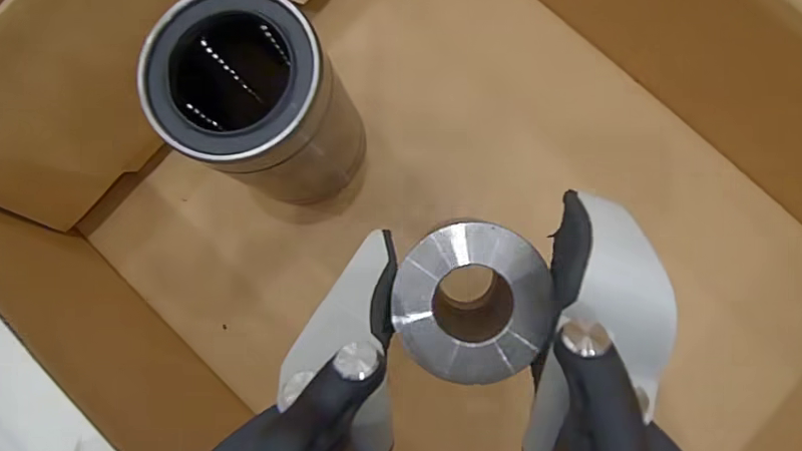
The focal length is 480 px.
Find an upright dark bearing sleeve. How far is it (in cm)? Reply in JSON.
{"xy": [305, 159], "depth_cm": 14.4}
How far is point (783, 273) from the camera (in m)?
0.18
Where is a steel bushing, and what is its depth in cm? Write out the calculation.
Pixel: (517, 324)
Endpoints: (473, 221), (473, 384)
Span in pixels = 384 - 221 = 163 px
Physical span ≈ 3.7 cm
Depth = focal length × physical span / span in pixels = 480 × 3.7 / 163 = 10.9 cm
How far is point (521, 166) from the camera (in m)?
0.19
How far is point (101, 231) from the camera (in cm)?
19.2
